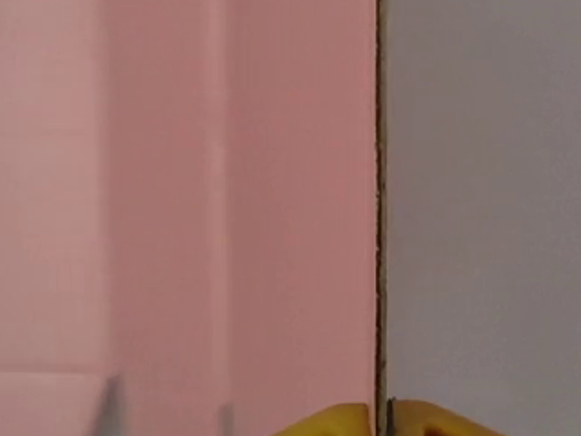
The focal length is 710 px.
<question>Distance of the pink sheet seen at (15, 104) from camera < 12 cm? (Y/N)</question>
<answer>N</answer>
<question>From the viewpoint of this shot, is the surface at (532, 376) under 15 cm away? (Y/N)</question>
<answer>N</answer>
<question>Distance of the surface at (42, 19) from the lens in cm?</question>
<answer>19.5 cm</answer>
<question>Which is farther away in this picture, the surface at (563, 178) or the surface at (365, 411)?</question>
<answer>the surface at (563, 178)</answer>
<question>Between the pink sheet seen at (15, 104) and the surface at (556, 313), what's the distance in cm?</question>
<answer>17.8 cm</answer>
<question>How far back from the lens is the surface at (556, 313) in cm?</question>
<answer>23.3 cm</answer>
